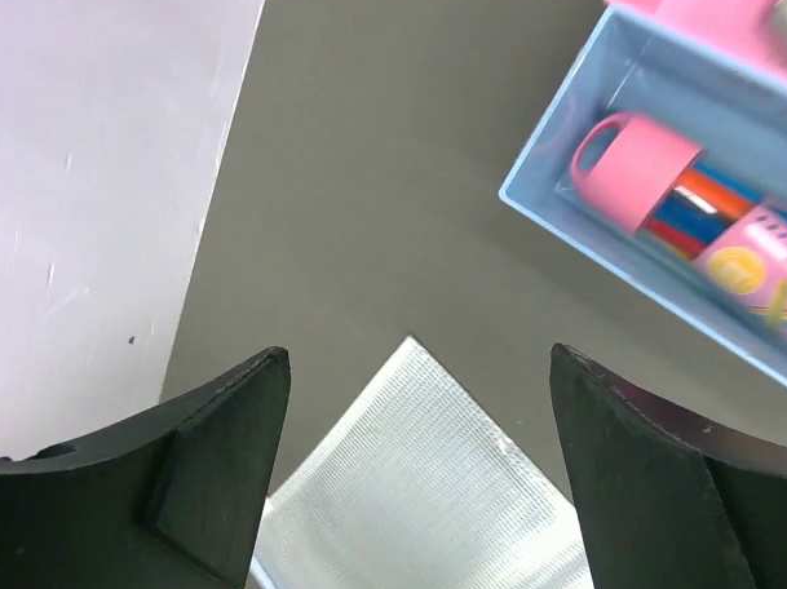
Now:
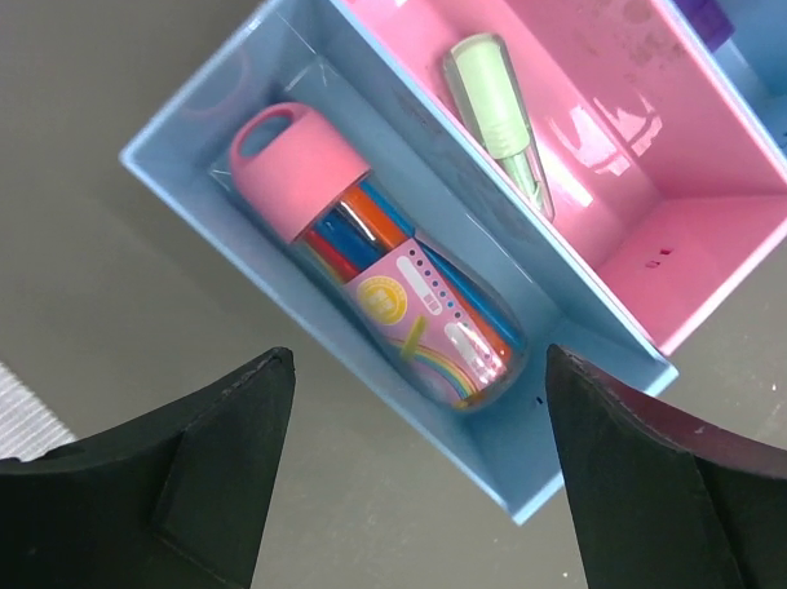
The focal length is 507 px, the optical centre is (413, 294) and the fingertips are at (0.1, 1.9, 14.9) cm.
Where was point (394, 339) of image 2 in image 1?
[756, 307]
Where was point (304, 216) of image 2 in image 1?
[643, 207]
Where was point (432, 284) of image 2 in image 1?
out of view
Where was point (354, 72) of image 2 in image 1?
[670, 66]
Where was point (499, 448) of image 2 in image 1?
out of view
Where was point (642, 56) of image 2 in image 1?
out of view
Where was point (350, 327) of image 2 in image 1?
[705, 301]
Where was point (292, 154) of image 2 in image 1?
[624, 157]
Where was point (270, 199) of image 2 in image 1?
[610, 200]
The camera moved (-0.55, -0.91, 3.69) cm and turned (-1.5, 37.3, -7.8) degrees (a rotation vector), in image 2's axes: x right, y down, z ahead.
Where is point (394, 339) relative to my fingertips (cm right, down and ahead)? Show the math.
Match in image 1: (756, 307)
Lens distortion: small
With the camera's turn undone = (756, 307) rotated by (1.5, -37.3, 7.8) degrees = (382, 310)
Shift in y = 310 - 339 = -29 px
Pixels from centre = 310 - 294 = 16 px
Depth = (focal length × move down - pixels from centre × move ahead) / shift = (507 × (-0.91) - 16 × 3.69) / (-29) = (-461.37 - 59.04) / (-29) = -520.41 / (-29) = 17.9 cm
Right of the camera = (x - centre x) × depth / focal length = (394 - 413) × 17.9 / 507 = -0.7 cm
Down from the camera = (y - centre y) × depth / focal length = (339 - 294) × 17.9 / 507 = 1.6 cm
From the fingertips = (right, down, depth) - fingertips = (-0.7, 1.6, 17.9) - (0.1, 1.9, 14.9) = (-0.8, -0.3, 3.0) cm
Would closing now pinch that exact spot? no
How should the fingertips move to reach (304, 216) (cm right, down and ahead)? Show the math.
Match in image 1: (643, 207)
Lens distortion: small
With the camera's turn undone = (643, 207) rotated by (1.5, -37.3, 7.8) degrees = (308, 207)
Shift in y = 207 - 216 = -9 px, too small to triangulate
Estimated depth ≈ 17.2 cm
Right of the camera = (x - centre x) × depth / focal length = (304 - 413) × 17.2 / 507 = -3.7 cm
Down from the camera = (y - centre y) × depth / focal length = (216 - 294) × 17.2 / 507 = -2.6 cm
From the fingertips = (right, down, depth) - fingertips = (-3.7, -2.6, 17.2) - (0.1, 1.9, 14.9) = (-3.8, -4.5, 2.3) cm
Would closing now pinch that exact spot? no
